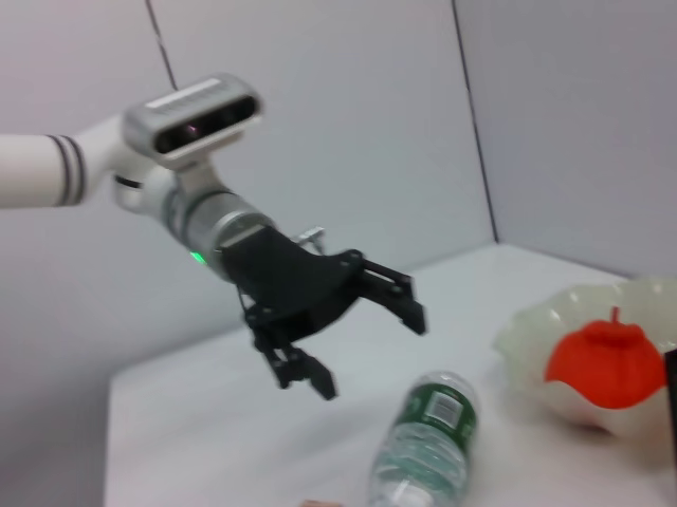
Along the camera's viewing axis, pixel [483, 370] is 62 cm out.
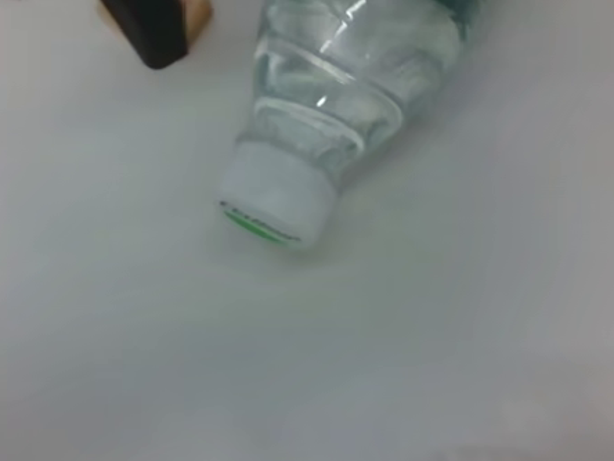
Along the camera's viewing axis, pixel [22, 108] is 28 cm out.
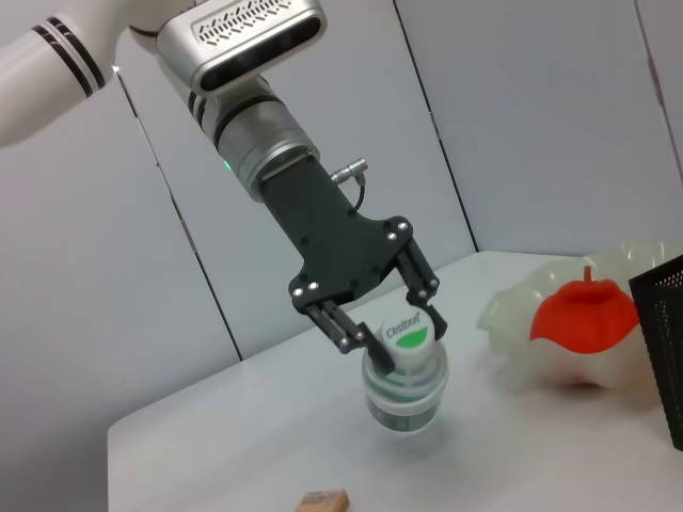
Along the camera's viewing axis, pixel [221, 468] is 59 cm out.
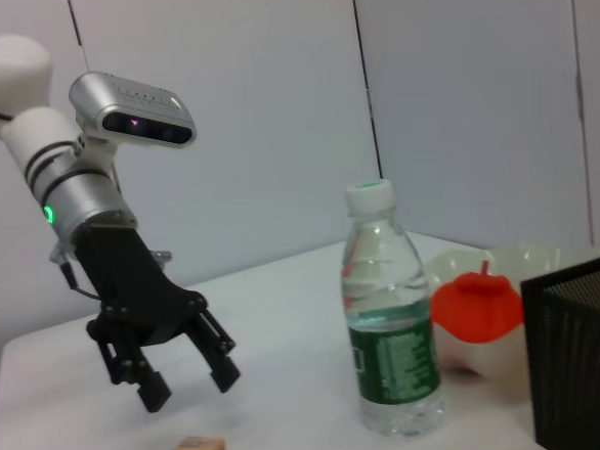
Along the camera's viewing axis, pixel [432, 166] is 88 cm out.
